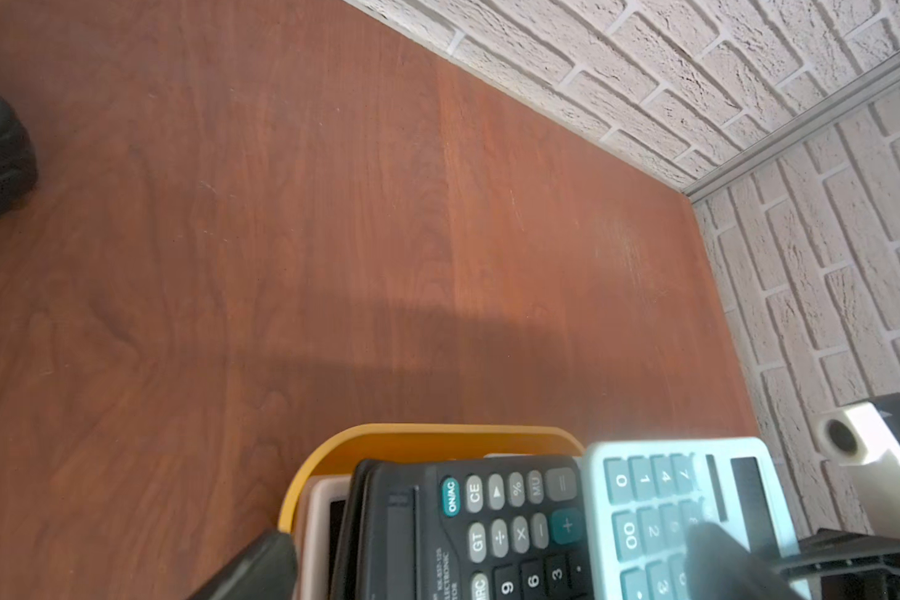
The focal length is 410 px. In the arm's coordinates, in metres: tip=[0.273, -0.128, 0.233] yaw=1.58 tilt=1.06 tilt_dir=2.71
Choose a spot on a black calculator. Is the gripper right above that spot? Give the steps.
Black calculator: pixel (488, 563)
Spot straight below the gripper: (306, 525)
Gap right in the image ≈ 0.077 m
Gap up in the image ≈ -0.017 m
Image right, in the arm's axes = (cos(yaw), sin(yaw)) = (cos(1.58), sin(1.58)) = (-0.009, 1.000)
Image up, in the arm's axes = (-sin(yaw), cos(yaw)) = (-1.000, -0.009)
Move = gap right * image right + gap up * image up = 0.077 * (-0.009, 1.000) + (-0.017) * (-1.000, -0.009) = (0.016, 0.077) m
Target = tip + move = (0.273, -0.128) + (0.016, 0.077) = (0.289, -0.051) m
Length of the move = sqrt(0.016^2 + 0.077^2) = 0.079 m
Lined up (within 0.02 m)? 0.079 >= 0.02, so no
